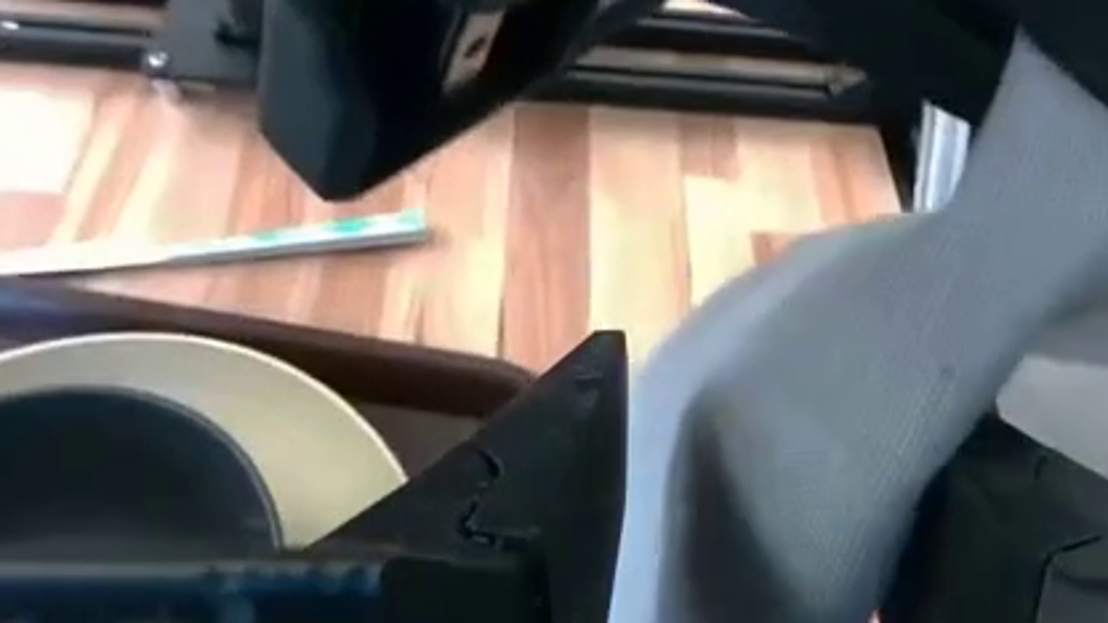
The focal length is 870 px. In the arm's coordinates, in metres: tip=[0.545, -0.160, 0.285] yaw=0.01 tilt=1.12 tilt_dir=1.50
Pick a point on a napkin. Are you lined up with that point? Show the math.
Napkin: pixel (805, 440)
Going straight down, the gripper lands at: (744, 381)
Error right in the picture ≈ 0.002 m
Error up in the picture ≈ -0.018 m
Picture right, in the arm's axes = (cos(yaw), sin(yaw)) = (cos(0.01), sin(0.01)) = (1.000, 0.010)
Picture up, in the arm's axes = (-sin(yaw), cos(yaw)) = (-0.010, 1.000)
Move = error right * picture right + error up * picture up = 0.002 * (1.000, 0.010) + (-0.018) * (-0.010, 1.000) = (0.002, -0.018) m
Goal = tip + move = (0.545, -0.160) + (0.002, -0.018) = (0.547, -0.178) m
Distance to move = sqrt(0.002^2 + (-0.018)^2) = 0.018 m
Lined up (within 0.02 m)? 0.018 < 0.02, so yes
